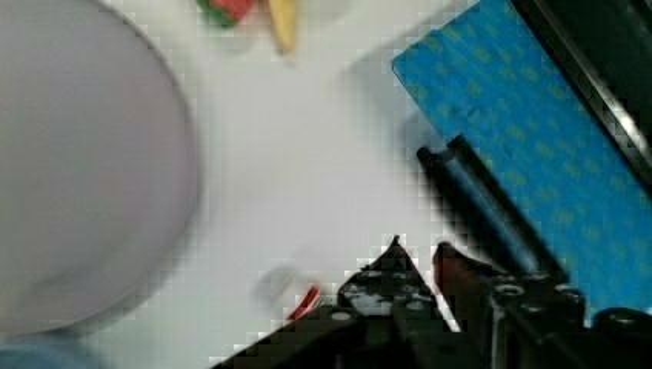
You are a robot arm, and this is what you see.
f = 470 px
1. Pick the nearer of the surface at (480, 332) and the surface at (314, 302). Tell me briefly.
The surface at (480, 332) is in front.
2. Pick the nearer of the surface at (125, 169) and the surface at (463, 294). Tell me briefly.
The surface at (463, 294) is in front.
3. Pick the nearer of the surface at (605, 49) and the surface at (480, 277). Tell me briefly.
The surface at (480, 277) is in front.
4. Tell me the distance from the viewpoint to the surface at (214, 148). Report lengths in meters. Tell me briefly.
The depth is 0.369 meters.
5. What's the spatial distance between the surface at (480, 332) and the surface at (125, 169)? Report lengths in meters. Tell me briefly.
About 0.305 meters.
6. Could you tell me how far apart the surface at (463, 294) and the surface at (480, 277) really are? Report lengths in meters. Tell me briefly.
Close to 0.009 meters.
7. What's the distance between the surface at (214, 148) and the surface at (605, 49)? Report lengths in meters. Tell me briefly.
approx 0.298 meters
